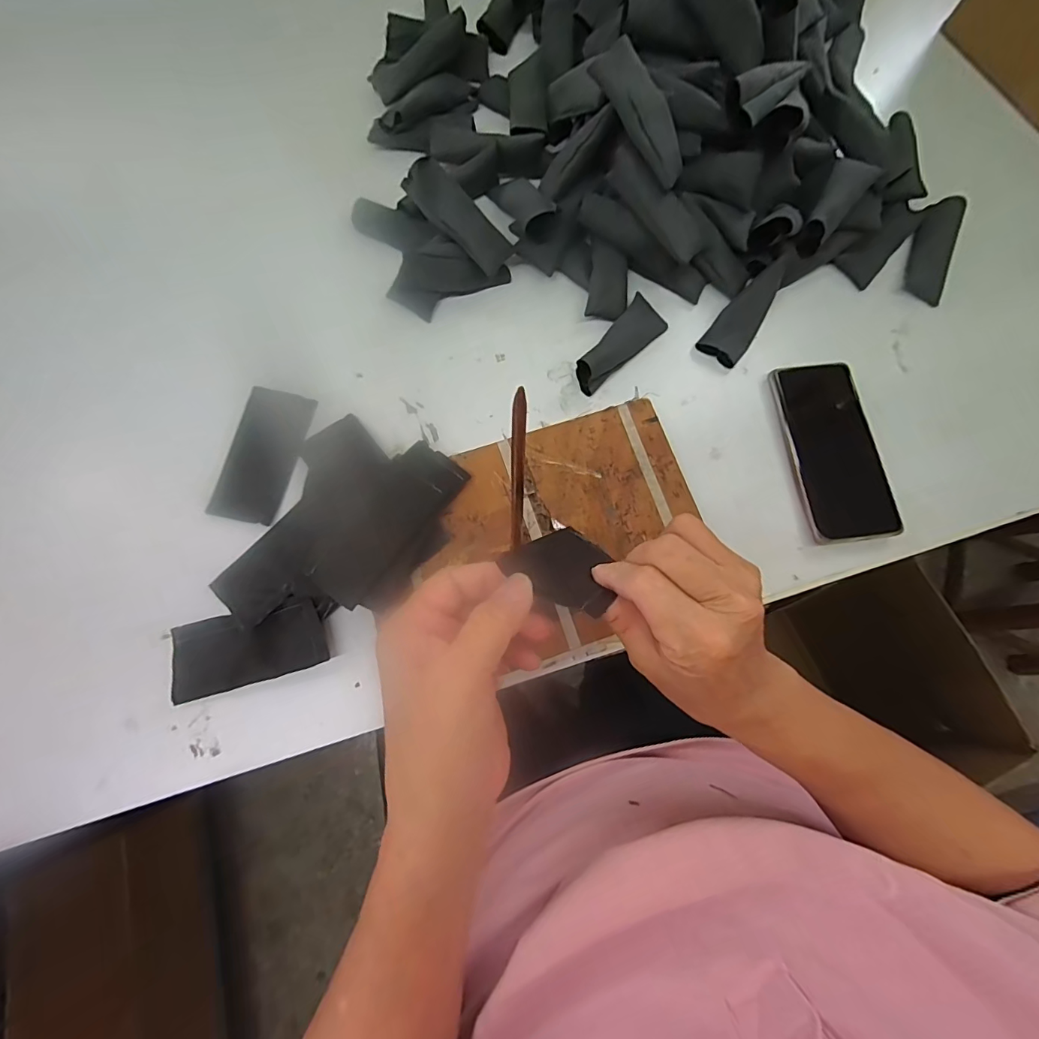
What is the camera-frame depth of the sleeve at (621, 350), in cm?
41.3
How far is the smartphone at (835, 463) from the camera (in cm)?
40.5
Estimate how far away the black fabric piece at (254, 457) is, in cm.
39.5
